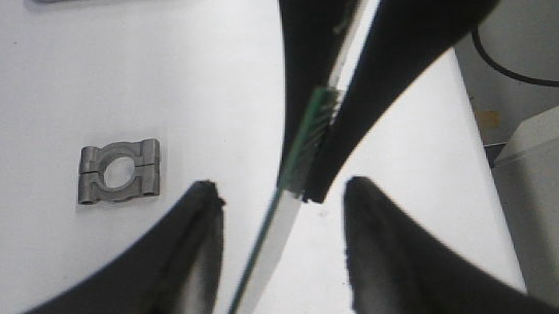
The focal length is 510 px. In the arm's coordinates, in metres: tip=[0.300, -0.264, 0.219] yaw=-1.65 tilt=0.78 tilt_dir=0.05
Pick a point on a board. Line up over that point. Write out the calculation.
Board: pixel (309, 134)
Going straight down, the gripper lands at: (306, 292)
Offset right in the picture ≈ 0.008 m
Offset up in the picture ≈ 0.028 m
Picture right, in the arm's axes = (cos(yaw), sin(yaw)) = (cos(-1.65), sin(-1.65)) = (-0.079, -0.997)
Picture up, in the arm's axes = (-sin(yaw), cos(yaw)) = (0.997, -0.079)
Move = offset right * picture right + offset up * picture up = 0.008 * (-0.079, -0.997) + 0.028 * (0.997, -0.079) = (0.027, -0.010) m
Target = tip + move = (0.300, -0.264) + (0.027, -0.010) = (0.327, -0.274) m
Distance to move = sqrt(0.027^2 + (-0.010)^2) = 0.029 m
Lined up before the move (within 0.02 m)? 0.029 >= 0.02, so no
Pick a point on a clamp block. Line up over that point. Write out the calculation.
Clamp block: pixel (120, 173)
Going straight down, the gripper lands at: (306, 292)
Offset right in the picture ≈ -0.125 m
Offset up in the picture ≈ 0.072 m
Picture right, in the arm's axes = (cos(yaw), sin(yaw)) = (cos(-1.65), sin(-1.65)) = (-0.079, -0.997)
Picture up, in the arm's axes = (-sin(yaw), cos(yaw)) = (0.997, -0.079)
Move = offset right * picture right + offset up * picture up = -0.125 * (-0.079, -0.997) + 0.072 * (0.997, -0.079) = (0.082, 0.119) m
Target = tip + move = (0.300, -0.264) + (0.082, 0.119) = (0.382, -0.145) m
Distance to move = sqrt(0.082^2 + 0.119^2) = 0.145 m
Lined up before the move (within 0.02 m)? 0.145 >= 0.02, so no
